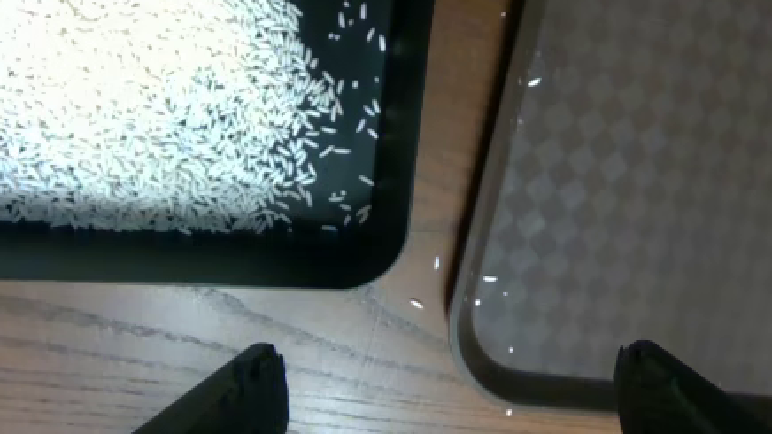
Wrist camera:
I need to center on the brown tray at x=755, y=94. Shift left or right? right
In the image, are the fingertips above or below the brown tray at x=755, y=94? below
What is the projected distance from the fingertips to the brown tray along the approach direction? approx. 8.5 inches
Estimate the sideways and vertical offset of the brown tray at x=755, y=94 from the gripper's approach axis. 6.3 inches right, 0.9 inches down
